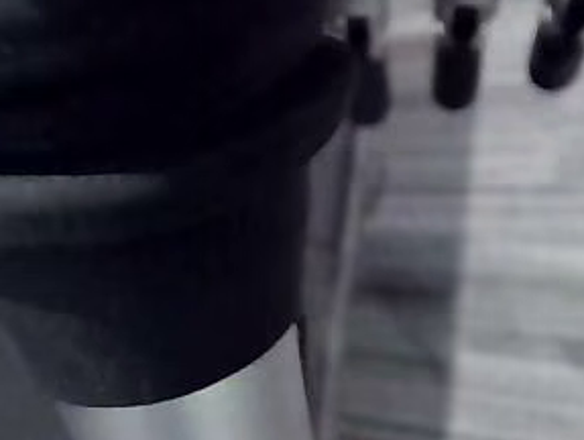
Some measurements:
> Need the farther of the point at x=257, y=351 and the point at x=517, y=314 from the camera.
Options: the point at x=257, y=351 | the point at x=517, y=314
the point at x=517, y=314
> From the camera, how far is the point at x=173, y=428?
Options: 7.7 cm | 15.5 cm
7.7 cm
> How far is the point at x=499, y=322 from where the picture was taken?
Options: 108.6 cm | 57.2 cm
57.2 cm
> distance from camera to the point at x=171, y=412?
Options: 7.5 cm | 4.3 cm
7.5 cm
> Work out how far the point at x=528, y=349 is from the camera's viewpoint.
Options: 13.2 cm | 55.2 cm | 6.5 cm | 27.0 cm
55.2 cm
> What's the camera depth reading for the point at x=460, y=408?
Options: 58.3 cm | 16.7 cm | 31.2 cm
58.3 cm
